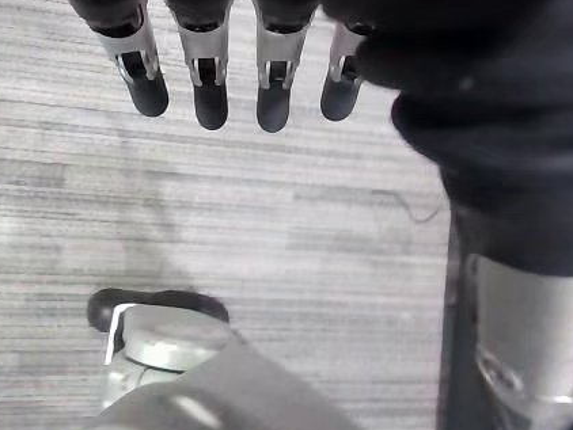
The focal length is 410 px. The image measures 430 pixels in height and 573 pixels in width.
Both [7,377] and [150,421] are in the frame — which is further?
[7,377]

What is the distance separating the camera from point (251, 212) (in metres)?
0.606

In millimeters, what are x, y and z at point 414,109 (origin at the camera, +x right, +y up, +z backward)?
(22, 18, -73)

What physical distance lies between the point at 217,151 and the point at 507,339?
539 millimetres

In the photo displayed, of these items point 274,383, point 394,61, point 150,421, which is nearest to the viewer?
point 394,61

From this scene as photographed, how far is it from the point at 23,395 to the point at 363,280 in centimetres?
50.0

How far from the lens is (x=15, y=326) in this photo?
51.5 cm

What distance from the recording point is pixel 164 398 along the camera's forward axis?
0.554ft

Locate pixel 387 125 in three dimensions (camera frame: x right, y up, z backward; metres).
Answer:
(0.157, 0.141, -0.666)

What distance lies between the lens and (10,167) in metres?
0.518

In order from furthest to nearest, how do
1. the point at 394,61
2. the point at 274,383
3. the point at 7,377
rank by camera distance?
the point at 7,377
the point at 274,383
the point at 394,61

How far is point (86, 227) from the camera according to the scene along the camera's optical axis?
0.542 metres

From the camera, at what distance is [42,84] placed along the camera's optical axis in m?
0.531

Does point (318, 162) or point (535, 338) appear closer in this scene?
point (535, 338)

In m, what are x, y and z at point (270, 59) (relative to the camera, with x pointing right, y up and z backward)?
(-0.006, 0.057, -0.152)

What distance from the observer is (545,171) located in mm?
65

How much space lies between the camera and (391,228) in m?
0.662

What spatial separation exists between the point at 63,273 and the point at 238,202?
258mm

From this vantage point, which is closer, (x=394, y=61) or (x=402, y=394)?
(x=394, y=61)

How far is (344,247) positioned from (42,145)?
451 millimetres

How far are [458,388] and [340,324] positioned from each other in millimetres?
204

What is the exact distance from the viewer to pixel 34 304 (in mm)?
522
